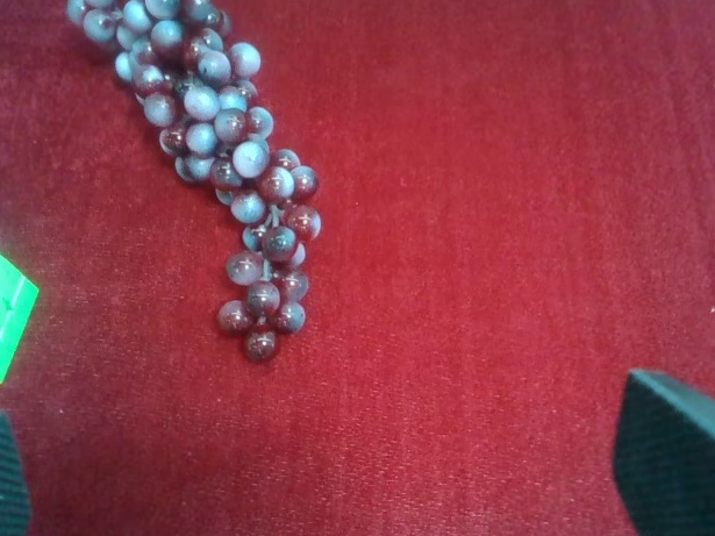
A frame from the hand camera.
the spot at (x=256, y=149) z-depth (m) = 0.377
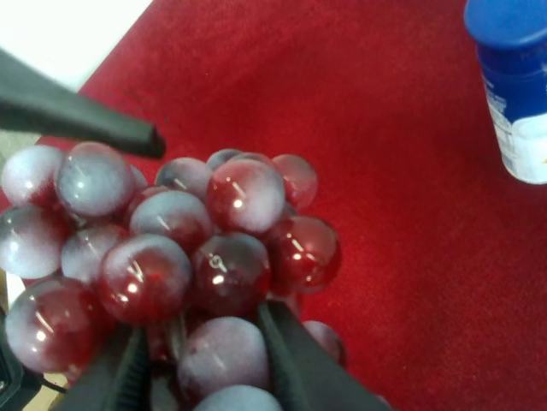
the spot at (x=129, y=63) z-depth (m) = 0.720
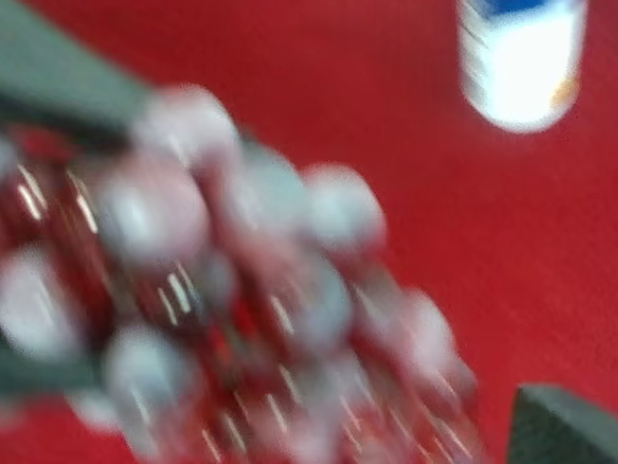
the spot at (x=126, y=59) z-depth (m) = 0.569
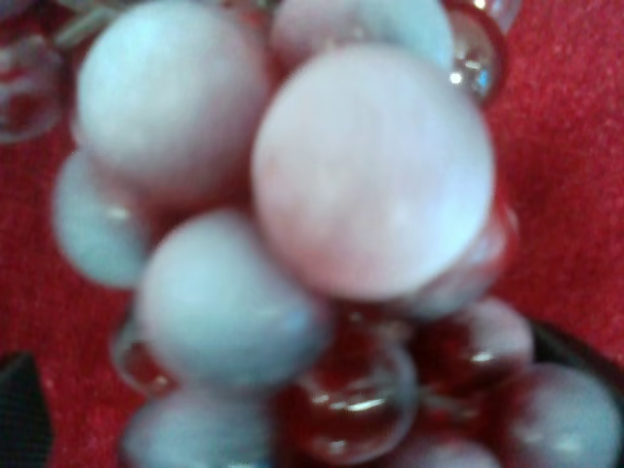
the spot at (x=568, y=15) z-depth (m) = 0.124
